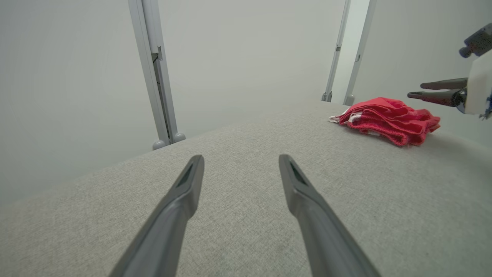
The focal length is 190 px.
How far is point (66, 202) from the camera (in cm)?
20.1
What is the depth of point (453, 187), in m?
0.226
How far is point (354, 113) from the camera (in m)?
0.346
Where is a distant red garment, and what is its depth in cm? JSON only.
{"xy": [388, 119], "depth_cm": 31.0}
